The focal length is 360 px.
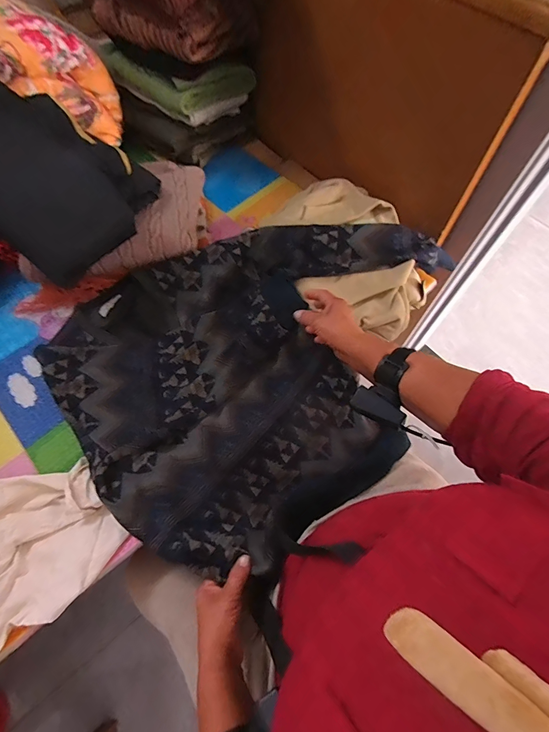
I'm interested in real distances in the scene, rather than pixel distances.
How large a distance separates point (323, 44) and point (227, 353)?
59.4 centimetres

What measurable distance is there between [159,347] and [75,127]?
45.3 cm

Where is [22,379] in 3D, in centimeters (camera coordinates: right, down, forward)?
(-46.9, 2.5, 64.6)

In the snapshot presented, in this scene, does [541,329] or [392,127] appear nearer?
[392,127]

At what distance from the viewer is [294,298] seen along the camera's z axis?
0.640 metres

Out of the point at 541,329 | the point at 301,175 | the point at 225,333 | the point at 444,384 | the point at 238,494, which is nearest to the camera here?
the point at 444,384

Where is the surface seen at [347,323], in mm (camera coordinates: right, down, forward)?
(102, -59, 512)

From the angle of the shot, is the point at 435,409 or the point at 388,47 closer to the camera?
the point at 435,409

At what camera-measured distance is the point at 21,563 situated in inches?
19.37

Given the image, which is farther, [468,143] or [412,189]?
[412,189]

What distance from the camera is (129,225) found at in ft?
2.068

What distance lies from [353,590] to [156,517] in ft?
1.035

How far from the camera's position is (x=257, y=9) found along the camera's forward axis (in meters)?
0.721

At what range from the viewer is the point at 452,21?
50.4 centimetres

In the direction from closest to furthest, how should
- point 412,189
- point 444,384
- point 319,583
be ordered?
1. point 319,583
2. point 444,384
3. point 412,189

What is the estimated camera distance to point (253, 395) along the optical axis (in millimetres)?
610

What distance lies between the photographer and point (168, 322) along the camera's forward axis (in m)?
0.681

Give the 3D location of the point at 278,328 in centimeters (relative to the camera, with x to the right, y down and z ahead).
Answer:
(0.6, -6.6, 63.0)

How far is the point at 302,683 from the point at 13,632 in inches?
15.57

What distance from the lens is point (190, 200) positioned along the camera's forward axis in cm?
70.9

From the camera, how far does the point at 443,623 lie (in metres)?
0.228

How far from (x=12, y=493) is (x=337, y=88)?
918 mm

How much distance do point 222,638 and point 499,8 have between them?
0.837 m
